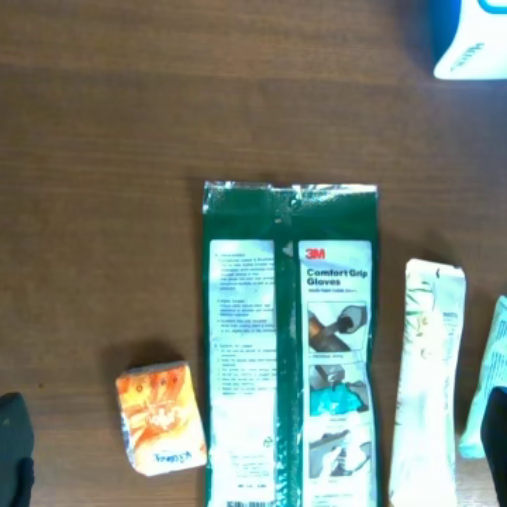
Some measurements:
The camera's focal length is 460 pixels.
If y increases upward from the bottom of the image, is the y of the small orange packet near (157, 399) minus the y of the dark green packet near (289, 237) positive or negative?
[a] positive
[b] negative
[b] negative
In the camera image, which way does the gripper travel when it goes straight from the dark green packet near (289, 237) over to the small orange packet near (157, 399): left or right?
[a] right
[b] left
[b] left
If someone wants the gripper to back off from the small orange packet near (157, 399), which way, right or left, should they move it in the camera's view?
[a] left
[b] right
[b] right
